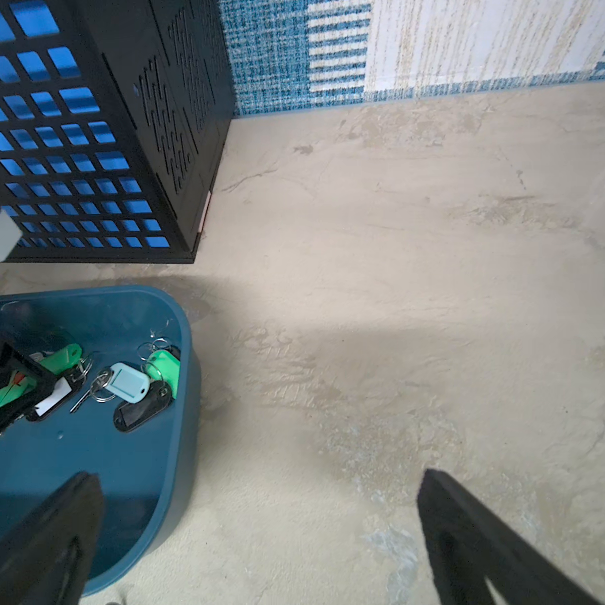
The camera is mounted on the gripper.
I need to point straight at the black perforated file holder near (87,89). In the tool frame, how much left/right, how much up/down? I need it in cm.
10.8 centimetres left, 10.2 centimetres up
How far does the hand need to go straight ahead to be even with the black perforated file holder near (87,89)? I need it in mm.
179 millimetres
